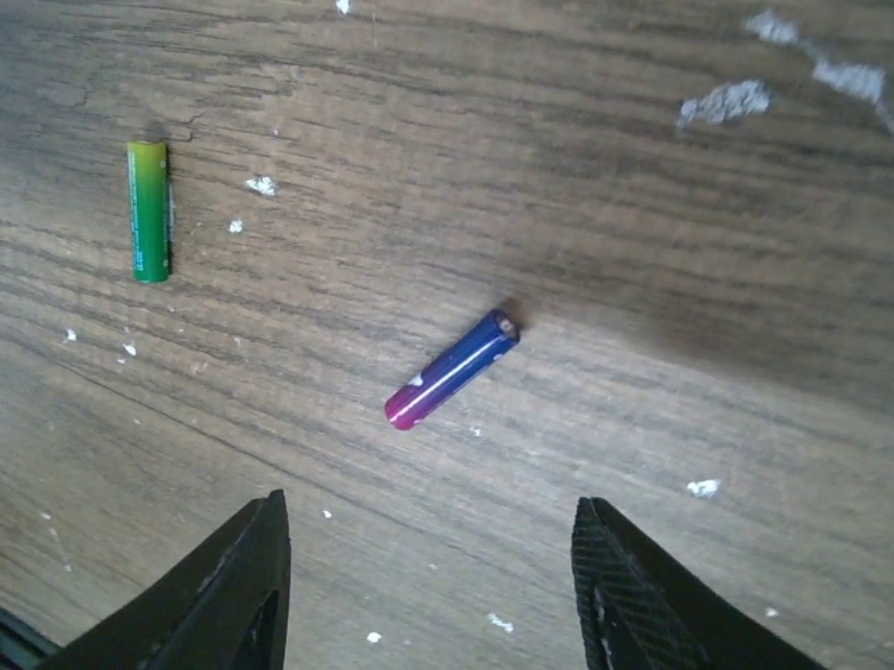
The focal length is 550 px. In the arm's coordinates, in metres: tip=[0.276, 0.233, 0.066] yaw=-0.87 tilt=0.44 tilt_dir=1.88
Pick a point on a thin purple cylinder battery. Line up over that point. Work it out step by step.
Thin purple cylinder battery: pixel (495, 335)
Where the gripper would land: (533, 417)
Gap right in the picture ≈ -0.008 m
Gap up in the picture ≈ 0.023 m
Picture right, in the arm's axes = (cos(yaw), sin(yaw)) = (cos(-0.87), sin(-0.87)) = (0.645, -0.764)
Picture up, in the arm's axes = (-sin(yaw), cos(yaw)) = (0.764, 0.645)
Move = gap right × picture right + gap up × picture up = -0.008 × (0.645, -0.764) + 0.023 × (0.764, 0.645) = (0.012, 0.021) m
Goal = tip + move = (0.276, 0.233) + (0.012, 0.021) = (0.288, 0.254) m
Distance to move = √(0.012² + 0.021²) = 0.024 m
Already lined up (within 0.02 m)? 0.024 ≥ 0.02, so no
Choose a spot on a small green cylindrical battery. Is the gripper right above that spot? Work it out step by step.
Small green cylindrical battery: pixel (147, 159)
Where the gripper would land: (533, 417)
Gap right in the picture ≈ -0.116 m
Gap up in the picture ≈ 0.066 m
Picture right, in the arm's axes = (cos(yaw), sin(yaw)) = (cos(-0.87), sin(-0.87)) = (0.645, -0.764)
Picture up, in the arm's axes = (-sin(yaw), cos(yaw)) = (0.764, 0.645)
Move = gap right × picture right + gap up × picture up = -0.116 × (0.645, -0.764) + 0.066 × (0.764, 0.645) = (-0.024, 0.131) m
Goal = tip + move = (0.276, 0.233) + (-0.024, 0.131) = (0.252, 0.364) m
Distance to move = √((-0.024)² + 0.131²) = 0.133 m
Lined up (within 0.02 m)? 0.133 ≥ 0.02, so no
